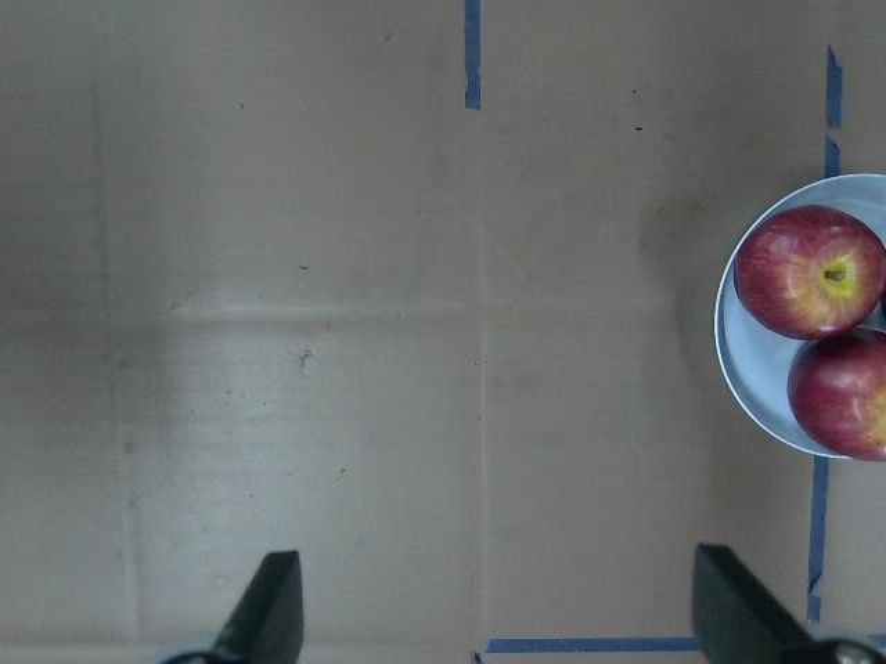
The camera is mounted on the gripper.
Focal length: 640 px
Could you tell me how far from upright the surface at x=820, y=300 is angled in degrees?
87

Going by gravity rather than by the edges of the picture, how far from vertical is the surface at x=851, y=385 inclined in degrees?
48

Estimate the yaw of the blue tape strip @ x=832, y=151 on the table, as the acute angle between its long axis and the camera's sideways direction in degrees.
87

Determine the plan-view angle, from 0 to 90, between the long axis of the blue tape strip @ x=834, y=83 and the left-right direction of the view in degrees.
87

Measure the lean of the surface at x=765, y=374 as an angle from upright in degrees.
89

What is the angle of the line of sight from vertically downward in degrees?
6

